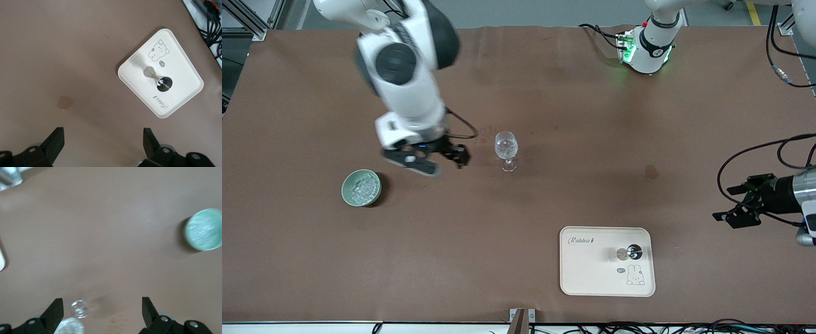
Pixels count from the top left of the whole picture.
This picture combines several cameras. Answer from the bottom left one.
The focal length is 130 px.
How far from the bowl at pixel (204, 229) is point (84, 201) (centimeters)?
Straight line: 43.8 cm.
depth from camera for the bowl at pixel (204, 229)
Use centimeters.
The depth is 46.6 cm.
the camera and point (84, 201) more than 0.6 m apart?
No
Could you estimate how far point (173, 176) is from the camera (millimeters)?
The depth is 482 mm.
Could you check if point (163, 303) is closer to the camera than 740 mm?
Yes
